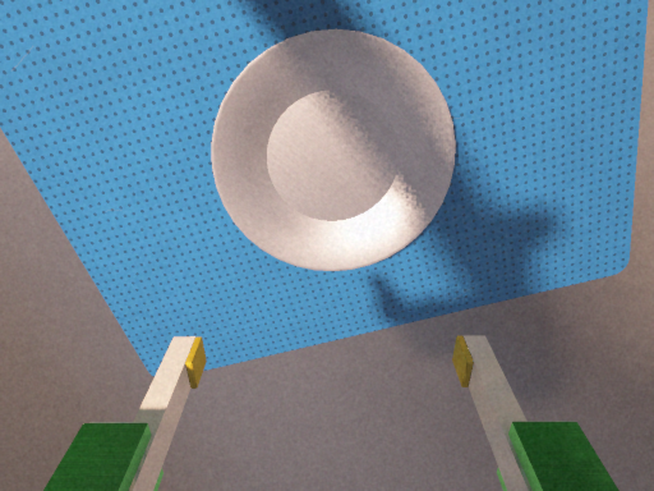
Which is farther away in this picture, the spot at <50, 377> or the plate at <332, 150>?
The spot at <50, 377>.
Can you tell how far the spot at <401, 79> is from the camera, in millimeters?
336 mm.
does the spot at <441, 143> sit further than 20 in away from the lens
No.
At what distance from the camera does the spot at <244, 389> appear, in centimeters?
49.9 cm.
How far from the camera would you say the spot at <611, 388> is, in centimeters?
52.1 cm.
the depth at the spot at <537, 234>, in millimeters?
420 mm.
